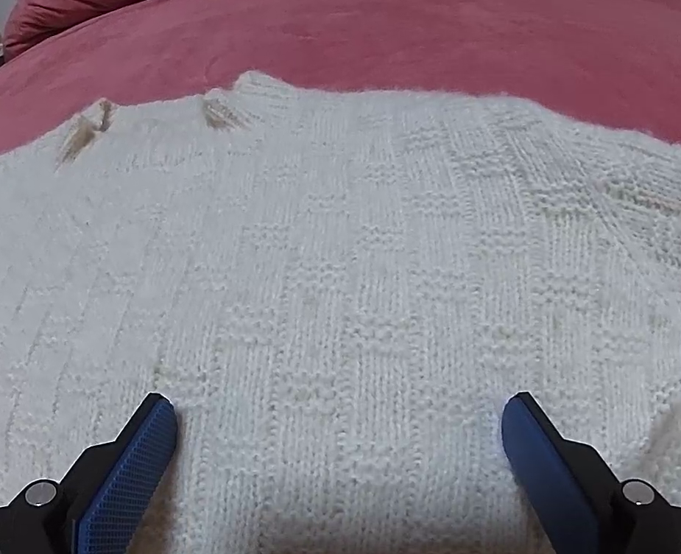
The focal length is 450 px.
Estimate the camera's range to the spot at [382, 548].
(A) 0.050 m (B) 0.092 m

(B)

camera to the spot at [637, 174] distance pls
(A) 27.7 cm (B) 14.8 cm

(B)

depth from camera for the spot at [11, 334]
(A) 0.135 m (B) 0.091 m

(A)

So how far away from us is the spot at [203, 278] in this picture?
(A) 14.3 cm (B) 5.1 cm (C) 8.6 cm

(A)

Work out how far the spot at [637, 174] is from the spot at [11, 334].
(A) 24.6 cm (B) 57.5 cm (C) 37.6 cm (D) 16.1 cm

(A)

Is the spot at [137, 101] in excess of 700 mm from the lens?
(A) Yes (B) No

(B)

